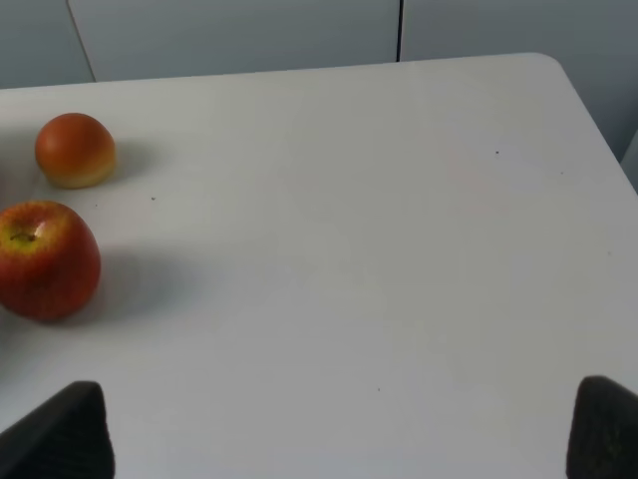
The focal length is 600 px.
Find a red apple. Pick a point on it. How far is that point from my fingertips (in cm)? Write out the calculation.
Where the fingertips would meet: at (340, 398), depth: about 12.0 cm
Red apple: at (45, 259), depth: about 40.7 cm
Forward = object depth - fingertip depth = 40.7 - 12.0 = 28.7 cm
Right of the fingertips: about -18.7 cm
Down from the fingertips: about -2.0 cm
Total distance = sqrt(forward^2 + right^2 + down^2) = sqrt(28.7^2 + (-18.7)^2 + (-2.0)^2) = 34.3 cm
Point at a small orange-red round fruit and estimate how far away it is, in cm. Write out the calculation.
Pixel: (75, 150)
Edge pixels: (75, 113), (75, 188)
Apparent size = 188 - 113 = 75 px
True size: about 6.6 cm
Distance = focal length * true size / apparent size = 600 * 6.6 / 75 = 52.8 cm
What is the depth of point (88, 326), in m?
0.45
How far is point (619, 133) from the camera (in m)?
0.87
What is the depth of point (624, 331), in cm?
43.0
